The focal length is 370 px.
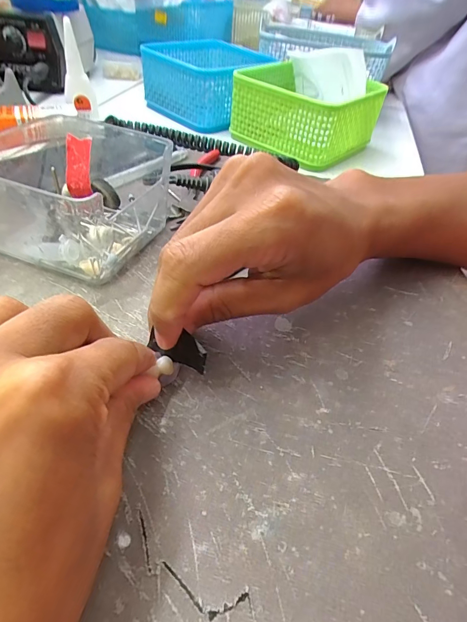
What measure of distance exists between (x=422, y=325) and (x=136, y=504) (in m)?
0.189

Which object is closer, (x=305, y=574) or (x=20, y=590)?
(x=20, y=590)

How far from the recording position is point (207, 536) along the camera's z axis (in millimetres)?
139

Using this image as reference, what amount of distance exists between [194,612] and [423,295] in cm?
22.0

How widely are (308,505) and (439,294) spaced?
0.177 metres

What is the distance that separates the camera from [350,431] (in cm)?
17.5

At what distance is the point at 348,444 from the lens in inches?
6.70

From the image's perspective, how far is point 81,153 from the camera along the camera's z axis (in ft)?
0.838

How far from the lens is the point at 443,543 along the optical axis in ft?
0.474

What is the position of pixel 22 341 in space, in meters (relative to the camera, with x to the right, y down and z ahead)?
(-0.062, 0.009, 0.110)

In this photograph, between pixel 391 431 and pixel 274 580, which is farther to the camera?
pixel 391 431

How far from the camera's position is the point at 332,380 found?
7.69 inches

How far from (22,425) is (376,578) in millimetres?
130

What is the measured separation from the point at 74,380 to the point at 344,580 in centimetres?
11.7

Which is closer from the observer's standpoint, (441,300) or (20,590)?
(20,590)

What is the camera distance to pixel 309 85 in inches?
17.66

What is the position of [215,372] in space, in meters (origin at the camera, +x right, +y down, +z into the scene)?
(-0.009, 0.032, 0.191)

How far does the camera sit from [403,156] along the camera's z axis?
17.36 inches

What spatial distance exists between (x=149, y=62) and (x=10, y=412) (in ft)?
1.536

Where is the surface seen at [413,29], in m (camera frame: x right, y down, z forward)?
(0.261, -0.407, 0.540)

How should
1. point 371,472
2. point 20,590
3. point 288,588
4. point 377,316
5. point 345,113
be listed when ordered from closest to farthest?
1. point 20,590
2. point 288,588
3. point 371,472
4. point 377,316
5. point 345,113

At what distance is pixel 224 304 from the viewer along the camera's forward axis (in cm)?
17.2

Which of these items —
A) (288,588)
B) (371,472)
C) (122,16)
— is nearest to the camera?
(288,588)
